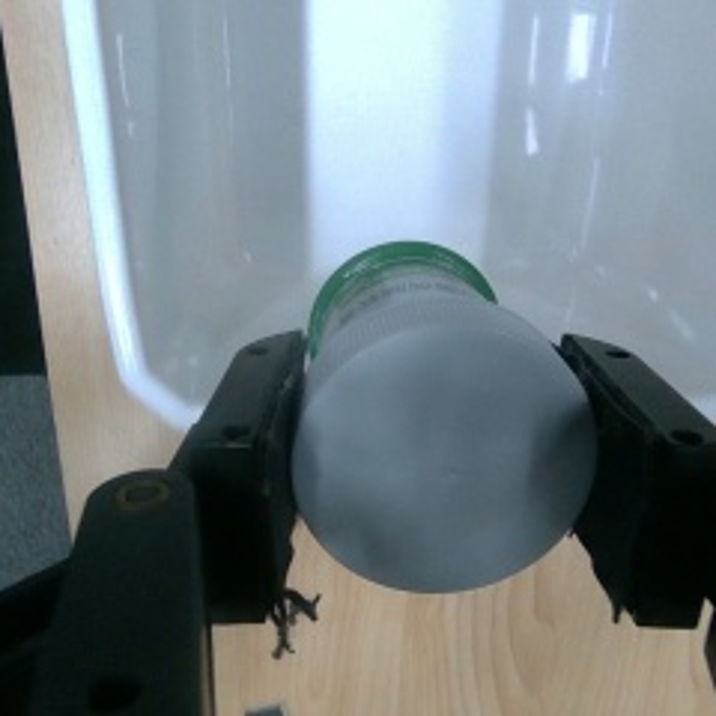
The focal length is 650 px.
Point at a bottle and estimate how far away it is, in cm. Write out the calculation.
Location: (443, 446)
Endpoints: (302, 401), (595, 440)
Size in the image = √((595 - 302)² + (440 - 401)²) = 296 px
Real size ≈ 3.8 cm
Distance from the camera = focal length × real size / size in the image = 650 × 3.8 / 296 = 8.3 cm
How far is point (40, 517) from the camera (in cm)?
106.2
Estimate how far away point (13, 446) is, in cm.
101.5
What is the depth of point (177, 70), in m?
0.248
